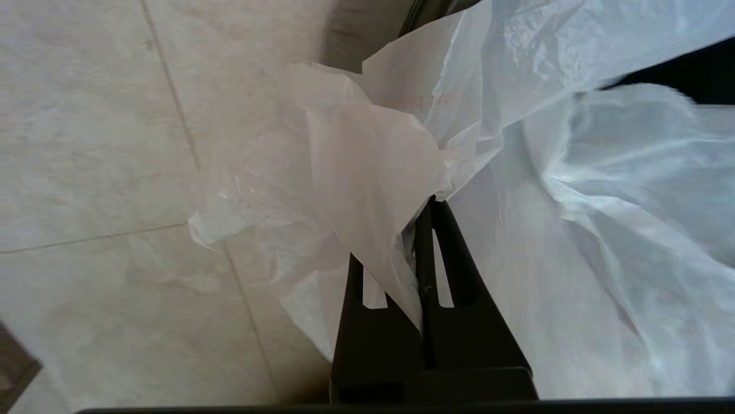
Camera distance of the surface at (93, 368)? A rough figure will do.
55 centimetres
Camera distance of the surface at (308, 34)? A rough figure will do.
39 centimetres
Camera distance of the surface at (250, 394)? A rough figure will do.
62 centimetres
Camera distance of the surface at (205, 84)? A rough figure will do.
39 centimetres
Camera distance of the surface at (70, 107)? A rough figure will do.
39 centimetres
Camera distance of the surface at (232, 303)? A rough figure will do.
52 centimetres
